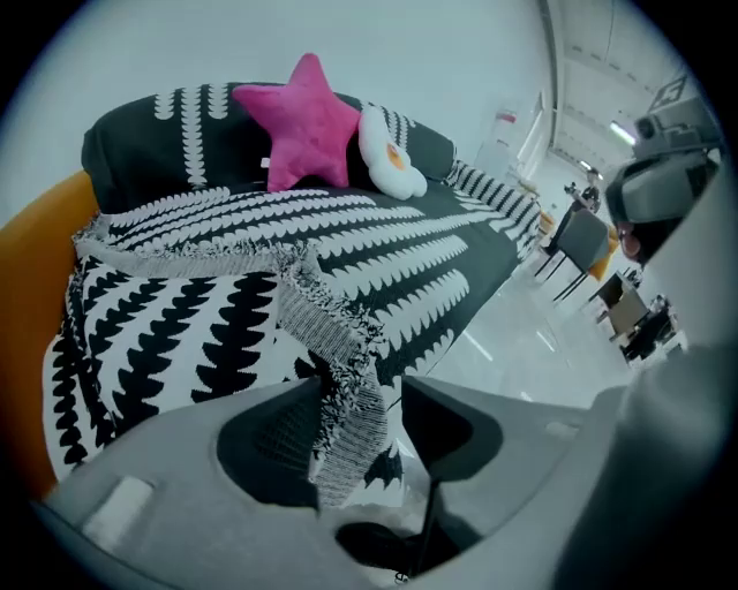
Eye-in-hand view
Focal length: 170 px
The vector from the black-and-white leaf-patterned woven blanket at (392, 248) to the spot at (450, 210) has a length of 39.6 cm.
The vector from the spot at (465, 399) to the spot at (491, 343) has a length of 114.1 cm.
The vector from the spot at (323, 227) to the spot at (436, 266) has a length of 18.8 cm.
